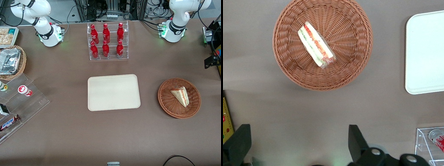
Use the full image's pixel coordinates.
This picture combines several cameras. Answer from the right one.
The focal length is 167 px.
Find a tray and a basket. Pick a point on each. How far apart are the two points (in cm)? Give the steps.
Tray: at (428, 52), depth ≈ 54.0 cm
Basket: at (291, 64), depth ≈ 53.7 cm
Offset in the image plane ≈ 44.9 cm
Depth offset = 54.0 − 53.7 = 0.3 cm
Straight-line distance = √(offset in the image plane² + depth offset²) = √(44.9² + 0.3²) = 44.9 cm
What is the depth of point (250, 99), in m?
0.608
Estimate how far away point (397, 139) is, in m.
0.640
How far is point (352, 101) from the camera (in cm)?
60.0
